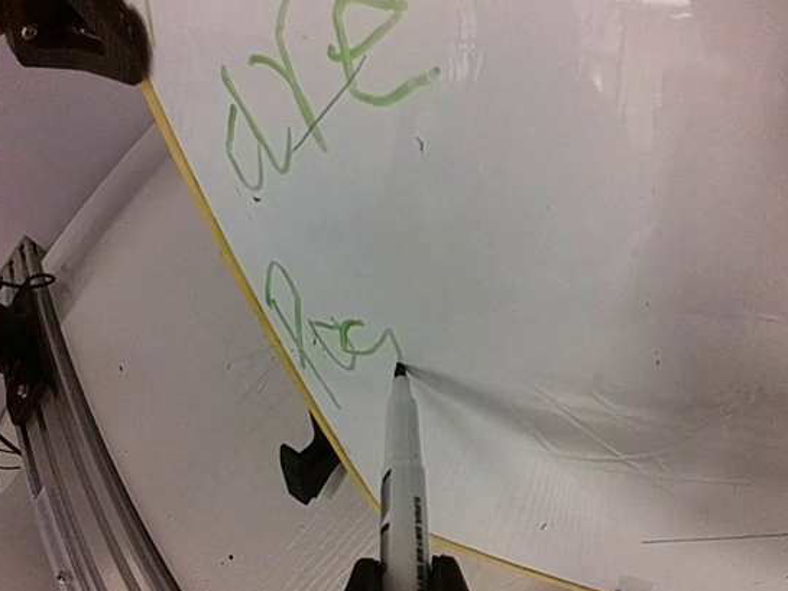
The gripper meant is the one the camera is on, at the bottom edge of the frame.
the marker at (402, 499) depth value (centimetres): 10
end effector aim correction toward the marker at (402, 499) (centimetres; use signs: + is right and up): [0, 1]
